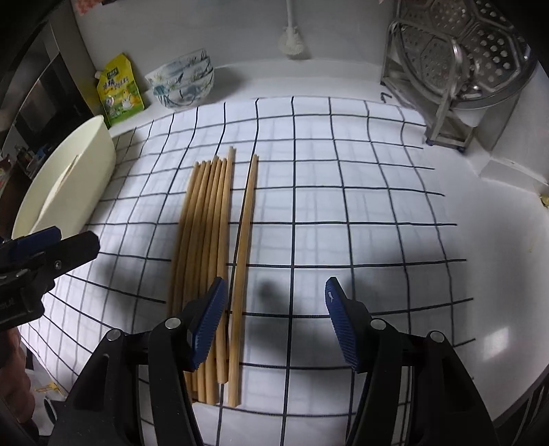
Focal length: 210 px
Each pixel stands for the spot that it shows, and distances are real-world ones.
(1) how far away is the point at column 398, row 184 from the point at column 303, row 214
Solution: I get 109 millimetres.
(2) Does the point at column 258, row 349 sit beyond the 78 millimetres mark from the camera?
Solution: Yes
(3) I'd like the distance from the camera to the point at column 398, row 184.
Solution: Its depth is about 189 millimetres.
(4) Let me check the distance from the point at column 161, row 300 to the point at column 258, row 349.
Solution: Straight line: 94 millimetres.
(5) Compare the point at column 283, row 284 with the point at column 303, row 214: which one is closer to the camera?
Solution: The point at column 283, row 284.
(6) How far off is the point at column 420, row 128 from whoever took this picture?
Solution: That's 196 millimetres.
